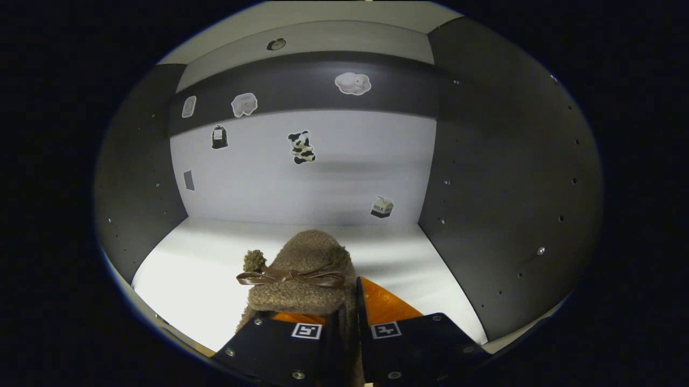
pixel (427, 291) depth estimate:
6in
viewer distance to pixel (402, 248):
10in
more distant of pixel (387, 305) / pixel (368, 245):
pixel (368, 245)
distance camera to pixel (394, 246):
10in
pixel (337, 323) distance to camera:
3in
pixel (283, 110) camera distance:
8in
distance from pixel (337, 323) to pixel (427, 291):
6in
